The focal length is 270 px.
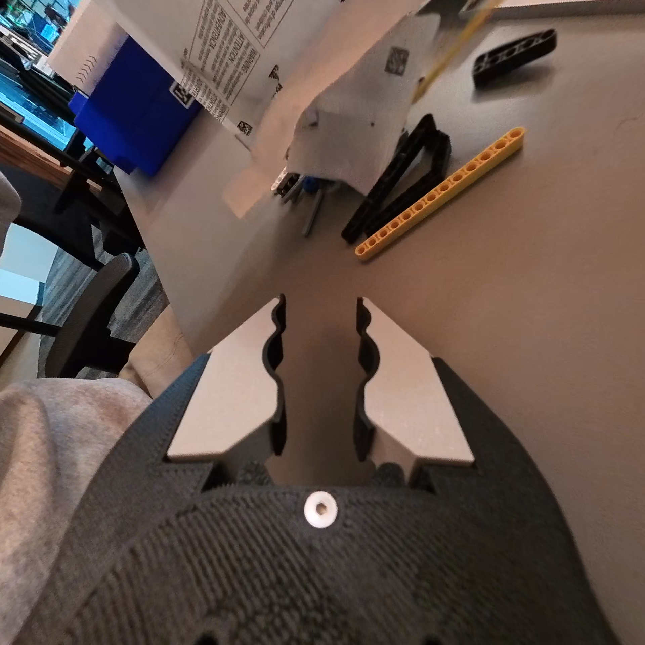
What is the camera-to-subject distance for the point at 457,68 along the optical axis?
18.3 centimetres

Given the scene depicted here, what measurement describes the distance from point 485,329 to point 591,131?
0.108 meters

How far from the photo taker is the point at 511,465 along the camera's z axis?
0.061 m

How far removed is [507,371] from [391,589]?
0.104 m

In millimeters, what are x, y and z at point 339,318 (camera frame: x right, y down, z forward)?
(11, -2, 169)

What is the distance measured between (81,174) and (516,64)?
1019 millimetres

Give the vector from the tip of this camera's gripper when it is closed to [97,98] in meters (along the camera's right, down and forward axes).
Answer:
(-0.287, -0.271, 0.193)

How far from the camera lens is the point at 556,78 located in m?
0.146

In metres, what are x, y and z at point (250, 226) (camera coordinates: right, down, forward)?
(-0.067, -0.089, 0.252)

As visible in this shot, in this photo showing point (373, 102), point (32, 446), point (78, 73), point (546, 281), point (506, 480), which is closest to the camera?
point (506, 480)

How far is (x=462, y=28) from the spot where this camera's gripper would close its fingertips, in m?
0.222

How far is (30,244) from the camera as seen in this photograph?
3566 mm

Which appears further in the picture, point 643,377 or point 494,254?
point 494,254

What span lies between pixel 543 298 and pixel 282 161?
165mm

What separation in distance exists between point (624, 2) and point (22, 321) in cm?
88.8

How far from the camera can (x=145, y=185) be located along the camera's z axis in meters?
0.446

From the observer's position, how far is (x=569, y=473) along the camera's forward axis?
3.82 inches

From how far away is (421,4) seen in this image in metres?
0.110

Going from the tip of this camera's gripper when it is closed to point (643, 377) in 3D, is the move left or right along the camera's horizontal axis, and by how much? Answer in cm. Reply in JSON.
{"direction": "right", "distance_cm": 11.3}

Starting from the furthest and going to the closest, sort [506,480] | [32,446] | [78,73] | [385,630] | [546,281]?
[78,73]
[32,446]
[546,281]
[506,480]
[385,630]

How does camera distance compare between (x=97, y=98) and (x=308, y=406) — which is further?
(x=97, y=98)

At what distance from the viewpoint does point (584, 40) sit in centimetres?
14.4

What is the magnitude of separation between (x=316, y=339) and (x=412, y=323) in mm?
61

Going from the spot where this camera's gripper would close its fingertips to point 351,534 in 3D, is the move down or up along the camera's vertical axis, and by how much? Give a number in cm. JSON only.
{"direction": "down", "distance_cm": 5.1}

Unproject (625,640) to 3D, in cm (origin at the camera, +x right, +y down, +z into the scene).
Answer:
(9.0, 9.4, 8.0)

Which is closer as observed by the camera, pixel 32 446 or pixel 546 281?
pixel 546 281

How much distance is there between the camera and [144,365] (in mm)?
331
